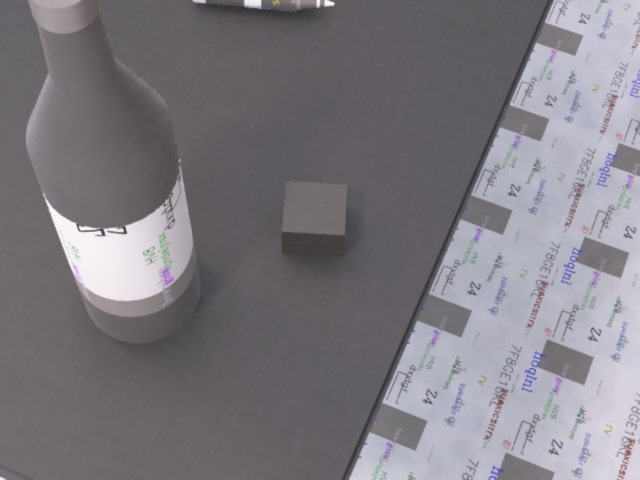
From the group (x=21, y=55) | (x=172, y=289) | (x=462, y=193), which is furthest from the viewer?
(x=21, y=55)

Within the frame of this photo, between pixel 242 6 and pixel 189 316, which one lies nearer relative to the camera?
pixel 189 316

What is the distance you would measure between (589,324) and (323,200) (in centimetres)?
88.8

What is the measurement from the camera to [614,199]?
1.665m

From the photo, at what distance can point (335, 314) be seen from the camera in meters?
0.763

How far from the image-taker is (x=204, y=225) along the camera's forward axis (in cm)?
79.4

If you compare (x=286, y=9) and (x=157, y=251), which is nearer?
(x=157, y=251)

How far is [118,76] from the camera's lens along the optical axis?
0.564m

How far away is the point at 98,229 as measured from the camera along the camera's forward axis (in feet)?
2.038

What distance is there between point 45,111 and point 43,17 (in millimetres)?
74

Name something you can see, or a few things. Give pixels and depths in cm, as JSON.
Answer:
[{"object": "bottle", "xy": [111, 179], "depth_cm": 58.5}]

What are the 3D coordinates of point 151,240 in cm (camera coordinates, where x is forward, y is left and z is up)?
(64.6, 9.3, 0.0)

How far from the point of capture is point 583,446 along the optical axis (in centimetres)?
148.7

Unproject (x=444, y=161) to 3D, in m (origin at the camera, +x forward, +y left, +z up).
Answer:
(0.822, -0.087, 0.055)

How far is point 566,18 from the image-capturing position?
5.979 ft

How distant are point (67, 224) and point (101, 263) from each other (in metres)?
0.037

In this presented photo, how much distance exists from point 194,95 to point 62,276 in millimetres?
168

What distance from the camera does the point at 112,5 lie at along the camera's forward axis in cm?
88.6
